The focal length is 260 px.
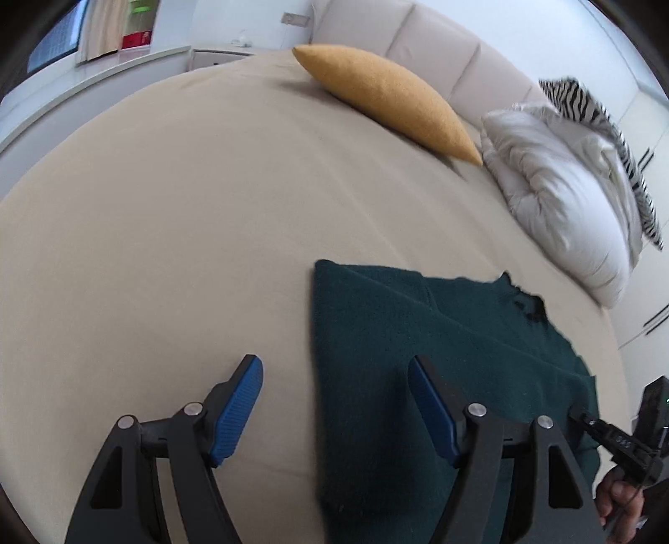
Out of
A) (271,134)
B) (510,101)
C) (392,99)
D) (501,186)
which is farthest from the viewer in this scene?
(510,101)

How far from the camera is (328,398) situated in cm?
11.9

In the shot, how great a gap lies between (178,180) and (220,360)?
14.1 centimetres

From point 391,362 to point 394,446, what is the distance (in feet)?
0.16

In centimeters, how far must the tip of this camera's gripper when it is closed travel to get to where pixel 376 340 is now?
2.8

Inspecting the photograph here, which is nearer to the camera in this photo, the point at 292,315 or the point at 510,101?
the point at 292,315

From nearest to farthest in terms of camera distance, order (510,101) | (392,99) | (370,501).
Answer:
1. (370,501)
2. (392,99)
3. (510,101)

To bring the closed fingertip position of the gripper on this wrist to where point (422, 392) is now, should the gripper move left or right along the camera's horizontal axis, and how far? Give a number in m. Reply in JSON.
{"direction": "right", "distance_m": 0.038}

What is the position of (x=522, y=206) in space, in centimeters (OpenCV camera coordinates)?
(40.8, -17.9, 42.6)

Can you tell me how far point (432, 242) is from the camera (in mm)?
229

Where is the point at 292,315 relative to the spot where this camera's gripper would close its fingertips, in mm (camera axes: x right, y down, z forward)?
(-23, -20, 7)

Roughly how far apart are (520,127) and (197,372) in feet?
2.42

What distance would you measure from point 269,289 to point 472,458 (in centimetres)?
12.5

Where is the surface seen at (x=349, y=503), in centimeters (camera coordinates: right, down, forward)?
(0.7, 10.3, 9.0)

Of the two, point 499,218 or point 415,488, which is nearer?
point 415,488

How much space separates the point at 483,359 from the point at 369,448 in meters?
0.12

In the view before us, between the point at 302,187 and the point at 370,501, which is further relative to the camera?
the point at 302,187

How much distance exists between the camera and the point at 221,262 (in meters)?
0.14

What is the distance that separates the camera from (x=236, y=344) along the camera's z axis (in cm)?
11.7

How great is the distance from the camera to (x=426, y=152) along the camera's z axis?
1.283ft

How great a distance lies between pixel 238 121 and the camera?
0.23m

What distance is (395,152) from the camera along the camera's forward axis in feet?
1.05

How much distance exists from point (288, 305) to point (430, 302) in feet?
0.34

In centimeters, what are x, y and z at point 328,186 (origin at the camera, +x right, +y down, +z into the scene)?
(-0.5, -9.0, 21.4)

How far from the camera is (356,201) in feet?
0.71

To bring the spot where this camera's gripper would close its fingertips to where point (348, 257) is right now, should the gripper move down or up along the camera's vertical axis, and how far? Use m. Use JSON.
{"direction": "up", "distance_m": 0.056}

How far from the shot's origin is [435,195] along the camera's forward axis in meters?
0.29
